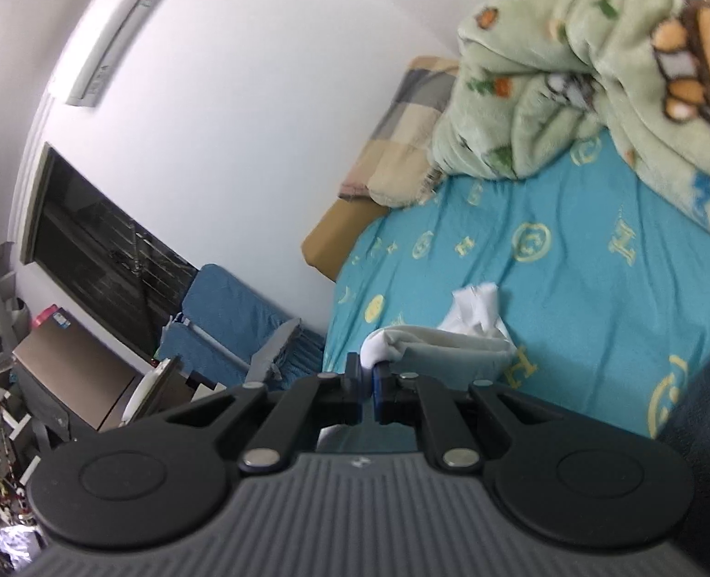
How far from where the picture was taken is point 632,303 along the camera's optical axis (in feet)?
0.86

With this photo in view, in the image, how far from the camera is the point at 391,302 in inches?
30.58

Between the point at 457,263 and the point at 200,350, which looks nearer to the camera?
the point at 457,263

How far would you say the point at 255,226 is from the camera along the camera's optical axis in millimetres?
1537

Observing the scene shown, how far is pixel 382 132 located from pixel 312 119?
34.3 cm

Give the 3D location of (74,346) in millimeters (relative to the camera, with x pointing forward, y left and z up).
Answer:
(1681, 1870, -407)

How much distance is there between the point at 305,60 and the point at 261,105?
0.909ft

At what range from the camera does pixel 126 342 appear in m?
1.98

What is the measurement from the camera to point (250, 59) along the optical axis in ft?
3.96

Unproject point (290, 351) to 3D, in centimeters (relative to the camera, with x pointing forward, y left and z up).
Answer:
(146.6, 28.2, -27.5)

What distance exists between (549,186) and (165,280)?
193.7 cm

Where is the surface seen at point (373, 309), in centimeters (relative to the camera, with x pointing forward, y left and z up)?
(85.1, -4.5, -5.3)

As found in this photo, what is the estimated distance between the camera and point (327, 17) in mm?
1130

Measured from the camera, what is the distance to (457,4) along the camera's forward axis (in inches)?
31.84

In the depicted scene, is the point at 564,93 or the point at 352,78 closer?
the point at 564,93

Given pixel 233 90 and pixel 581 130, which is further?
pixel 233 90

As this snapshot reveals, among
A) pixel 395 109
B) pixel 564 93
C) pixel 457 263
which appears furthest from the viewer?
pixel 395 109

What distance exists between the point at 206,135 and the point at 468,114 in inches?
49.32

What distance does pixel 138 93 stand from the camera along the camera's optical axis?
48.88 inches

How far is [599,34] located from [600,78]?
5.48 inches

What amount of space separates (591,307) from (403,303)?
44.0 centimetres

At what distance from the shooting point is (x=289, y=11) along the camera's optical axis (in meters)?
1.11

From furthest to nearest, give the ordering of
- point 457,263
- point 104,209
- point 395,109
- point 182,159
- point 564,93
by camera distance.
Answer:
point 104,209 > point 182,159 > point 395,109 > point 457,263 > point 564,93
